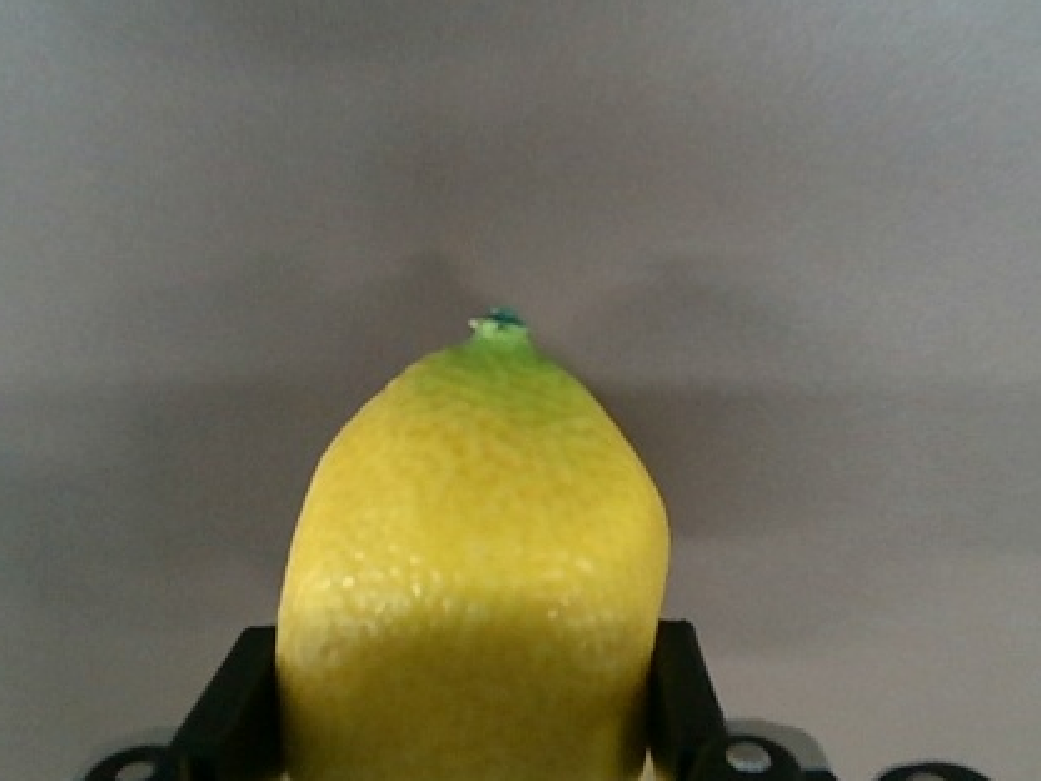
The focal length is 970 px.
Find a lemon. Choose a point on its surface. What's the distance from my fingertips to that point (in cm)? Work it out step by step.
Where the fingertips would meet: at (467, 662), depth: about 16.4 cm
Lemon: at (471, 587), depth: about 13.7 cm
Forward = object depth - fingertip depth = 13.7 - 16.4 = -2.7 cm
Right of the fingertips: about 0.2 cm
Down from the fingertips: about -2.0 cm
Distance = sqrt(forward^2 + right^2 + down^2) = sqrt((-2.7)^2 + 0.2^2 + (-2.0)^2) = 3.4 cm
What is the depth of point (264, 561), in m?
0.22
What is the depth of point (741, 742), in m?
0.12
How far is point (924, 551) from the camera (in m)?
0.20
